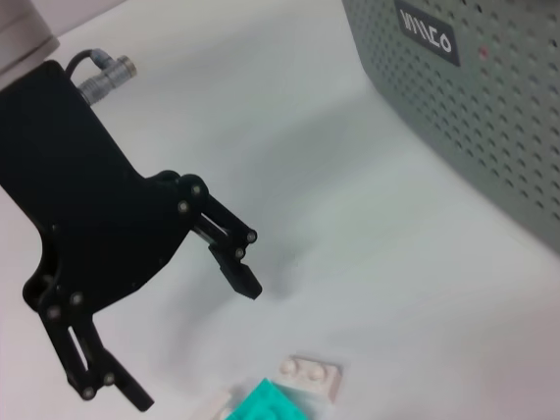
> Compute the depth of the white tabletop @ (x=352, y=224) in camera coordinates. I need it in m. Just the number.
0.368
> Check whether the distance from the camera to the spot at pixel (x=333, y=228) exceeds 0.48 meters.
no
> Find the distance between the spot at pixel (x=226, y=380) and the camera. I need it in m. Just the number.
0.323
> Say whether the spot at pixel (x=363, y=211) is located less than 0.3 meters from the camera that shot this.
no
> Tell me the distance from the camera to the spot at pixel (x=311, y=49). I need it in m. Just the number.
0.521
